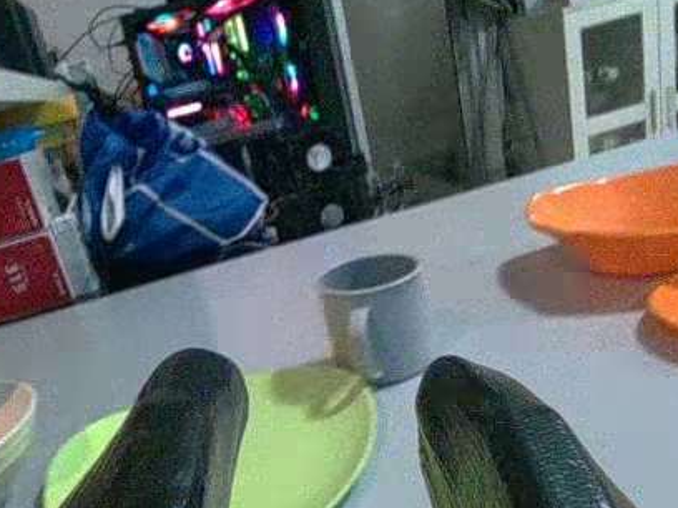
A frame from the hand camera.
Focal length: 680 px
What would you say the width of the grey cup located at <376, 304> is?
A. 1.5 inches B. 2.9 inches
B.
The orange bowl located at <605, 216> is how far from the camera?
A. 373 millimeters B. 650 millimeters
B.
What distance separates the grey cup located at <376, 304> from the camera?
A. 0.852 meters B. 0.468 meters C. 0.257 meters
B.
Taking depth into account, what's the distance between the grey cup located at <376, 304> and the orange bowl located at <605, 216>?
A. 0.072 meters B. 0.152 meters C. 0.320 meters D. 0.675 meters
C.
